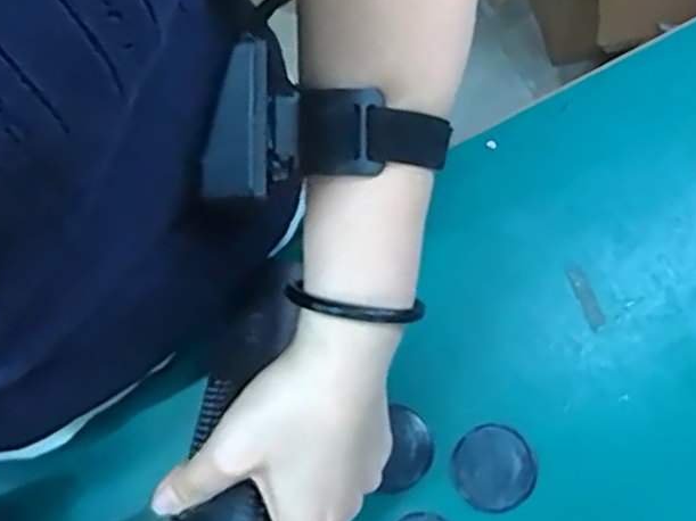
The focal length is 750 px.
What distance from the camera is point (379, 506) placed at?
18.17 inches

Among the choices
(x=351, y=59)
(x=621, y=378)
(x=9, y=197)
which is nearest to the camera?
(x=9, y=197)

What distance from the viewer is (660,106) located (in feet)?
1.631

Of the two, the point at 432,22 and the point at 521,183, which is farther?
the point at 521,183

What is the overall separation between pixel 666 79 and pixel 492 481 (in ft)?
0.985

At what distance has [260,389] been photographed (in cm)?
31.8

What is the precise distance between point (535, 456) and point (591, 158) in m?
0.202

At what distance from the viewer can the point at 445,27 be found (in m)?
0.302

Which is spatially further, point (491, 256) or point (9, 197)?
point (491, 256)

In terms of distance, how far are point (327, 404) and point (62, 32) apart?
0.194m

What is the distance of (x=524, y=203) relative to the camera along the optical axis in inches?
19.55

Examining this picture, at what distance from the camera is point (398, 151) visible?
30.5 centimetres

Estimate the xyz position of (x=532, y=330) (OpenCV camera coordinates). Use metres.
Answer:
(0.120, 0.046, 0.478)

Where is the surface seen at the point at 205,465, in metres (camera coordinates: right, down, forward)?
(-0.058, 0.085, 0.327)

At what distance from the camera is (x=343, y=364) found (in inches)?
12.44

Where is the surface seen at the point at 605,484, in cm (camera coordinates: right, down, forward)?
(15.9, 13.8, 45.3)

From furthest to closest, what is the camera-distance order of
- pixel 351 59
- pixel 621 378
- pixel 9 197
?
pixel 621 378 → pixel 351 59 → pixel 9 197

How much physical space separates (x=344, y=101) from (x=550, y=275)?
0.791ft

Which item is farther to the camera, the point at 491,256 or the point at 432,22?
the point at 491,256

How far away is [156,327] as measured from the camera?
38.7 centimetres

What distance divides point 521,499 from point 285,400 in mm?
208

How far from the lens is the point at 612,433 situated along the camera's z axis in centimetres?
45.8

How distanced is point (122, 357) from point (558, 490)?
10.40 inches
